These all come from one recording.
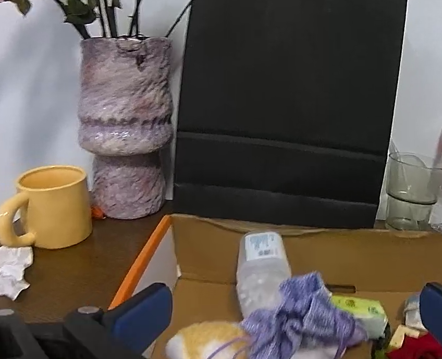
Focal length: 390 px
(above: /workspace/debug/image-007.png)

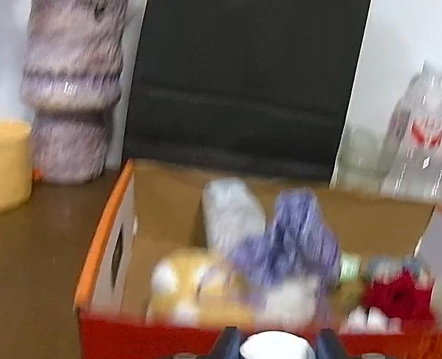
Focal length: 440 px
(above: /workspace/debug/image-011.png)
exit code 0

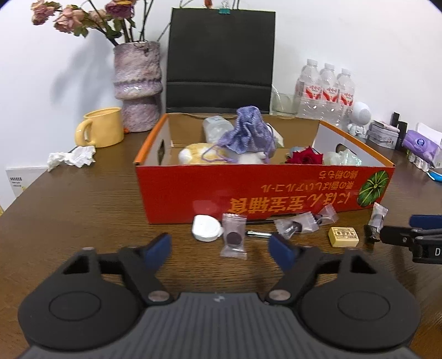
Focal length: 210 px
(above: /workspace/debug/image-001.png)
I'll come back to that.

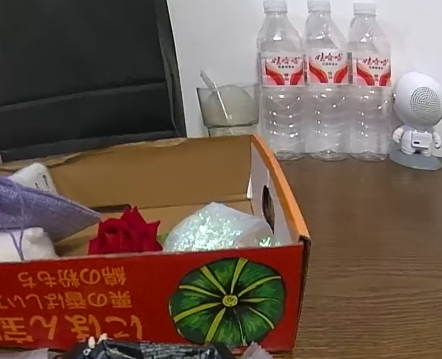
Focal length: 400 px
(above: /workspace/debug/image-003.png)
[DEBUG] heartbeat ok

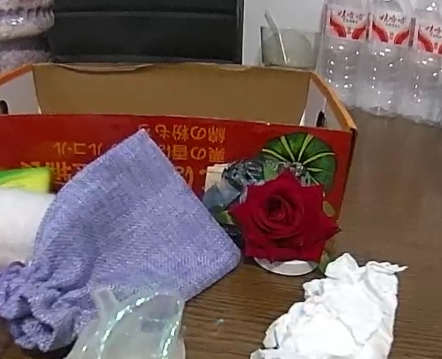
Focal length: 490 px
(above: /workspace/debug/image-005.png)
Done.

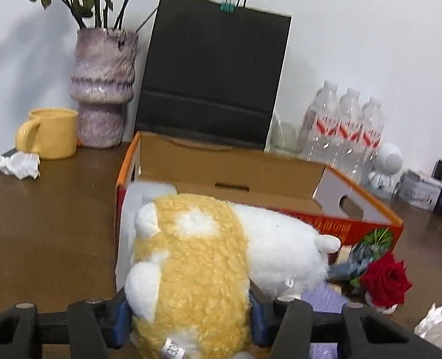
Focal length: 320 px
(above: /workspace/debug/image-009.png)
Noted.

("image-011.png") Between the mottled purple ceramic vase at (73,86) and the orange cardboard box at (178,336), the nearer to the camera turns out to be the orange cardboard box.
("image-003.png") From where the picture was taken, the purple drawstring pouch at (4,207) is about 9.7 inches away.
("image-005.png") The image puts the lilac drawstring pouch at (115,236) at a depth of 9.7 inches.
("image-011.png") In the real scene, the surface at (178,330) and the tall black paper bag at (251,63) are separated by 14.2 inches, point to point.
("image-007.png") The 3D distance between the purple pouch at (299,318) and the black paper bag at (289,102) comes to 11.5 inches.
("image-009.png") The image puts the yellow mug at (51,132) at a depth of 18.8 inches.
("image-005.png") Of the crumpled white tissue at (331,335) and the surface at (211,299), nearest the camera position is the crumpled white tissue at (331,335).
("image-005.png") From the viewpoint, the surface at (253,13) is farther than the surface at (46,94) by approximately 6.2 inches.
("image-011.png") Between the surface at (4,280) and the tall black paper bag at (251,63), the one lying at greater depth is the tall black paper bag at (251,63).
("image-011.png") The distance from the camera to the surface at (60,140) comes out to 20.1 inches.
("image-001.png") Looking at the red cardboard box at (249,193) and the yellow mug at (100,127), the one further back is the yellow mug.
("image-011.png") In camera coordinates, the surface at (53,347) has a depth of 10.1 inches.
